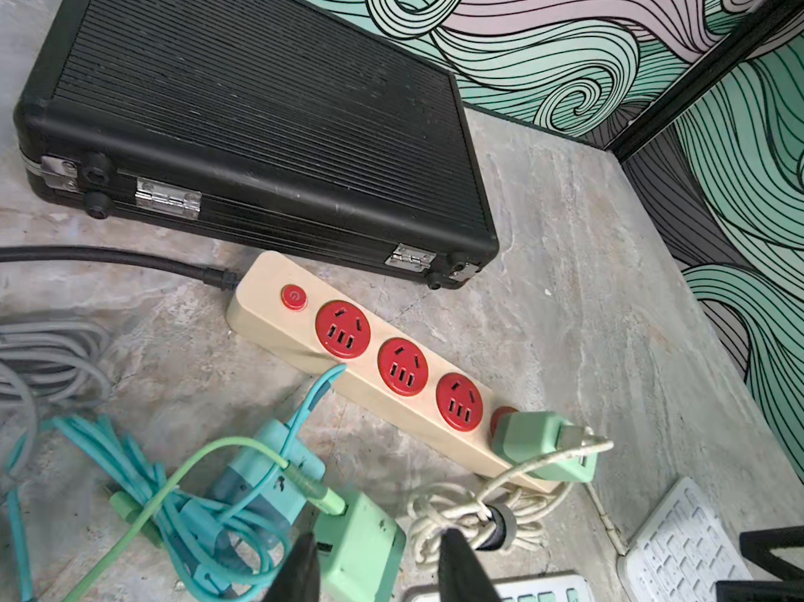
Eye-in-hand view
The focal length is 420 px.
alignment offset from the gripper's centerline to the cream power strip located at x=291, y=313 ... Left 0.05 m; down 0.03 m
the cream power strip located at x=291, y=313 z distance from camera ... 0.25 m
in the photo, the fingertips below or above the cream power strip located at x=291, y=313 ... Below
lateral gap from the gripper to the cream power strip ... Left 0.05 m
